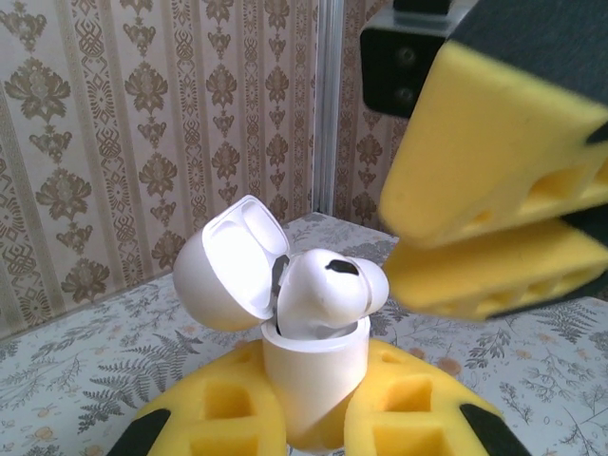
Should I advise someone starting from the earbud at (330,290) to search to the right in the image for the lid?
A) no
B) yes
A
If I'm facing the camera, should I look to my right or left of the earbud at (330,290) to find the lid?
A) right
B) left
A
